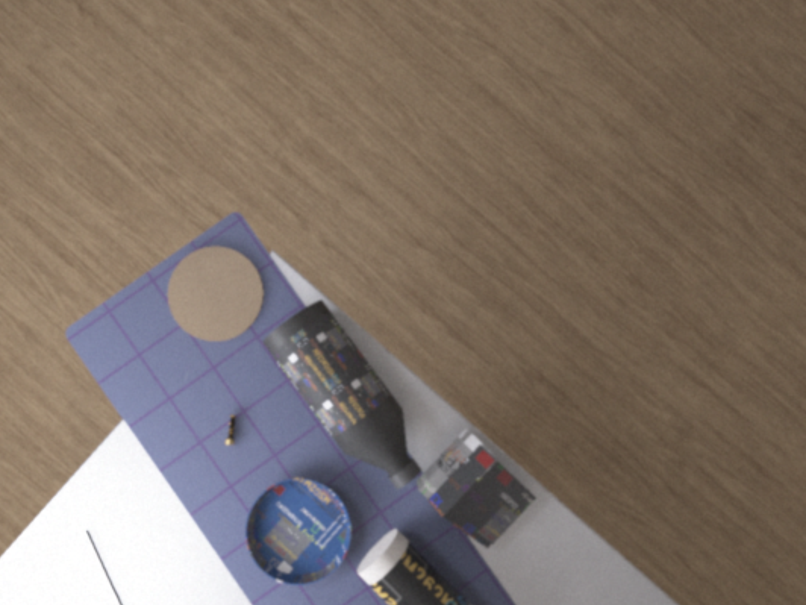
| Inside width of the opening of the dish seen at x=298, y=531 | 10.0 cm |
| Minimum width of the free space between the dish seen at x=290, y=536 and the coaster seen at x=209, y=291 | 14.9 cm |
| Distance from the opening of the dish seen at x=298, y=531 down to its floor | 1.5 cm |
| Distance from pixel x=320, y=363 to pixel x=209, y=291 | 15.2 cm |
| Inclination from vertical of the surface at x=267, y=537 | 90° |
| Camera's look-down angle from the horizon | 85° |
